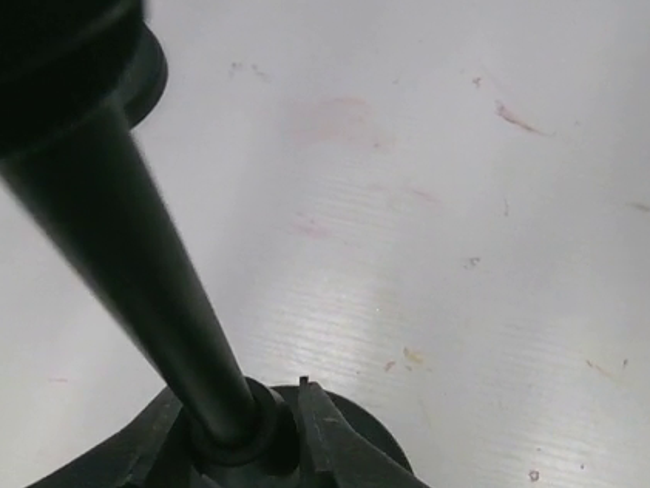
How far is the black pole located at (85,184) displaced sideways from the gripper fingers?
1.0 cm to the left.

